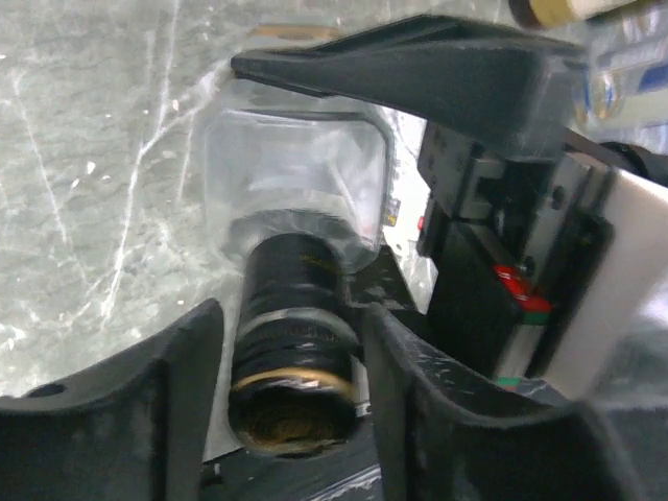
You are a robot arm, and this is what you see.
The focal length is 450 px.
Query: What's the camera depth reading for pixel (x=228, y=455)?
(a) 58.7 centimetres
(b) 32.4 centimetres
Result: b
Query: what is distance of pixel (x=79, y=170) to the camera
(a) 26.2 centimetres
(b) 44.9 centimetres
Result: a
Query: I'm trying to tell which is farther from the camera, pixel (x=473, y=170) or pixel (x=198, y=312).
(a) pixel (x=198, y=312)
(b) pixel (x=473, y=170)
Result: b
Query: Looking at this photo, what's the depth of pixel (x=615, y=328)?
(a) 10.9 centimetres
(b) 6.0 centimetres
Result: a
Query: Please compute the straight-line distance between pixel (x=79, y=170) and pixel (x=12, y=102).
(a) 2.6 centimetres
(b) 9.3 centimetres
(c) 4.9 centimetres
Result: c
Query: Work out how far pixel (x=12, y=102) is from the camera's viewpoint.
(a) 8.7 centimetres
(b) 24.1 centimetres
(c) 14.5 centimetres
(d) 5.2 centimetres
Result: b
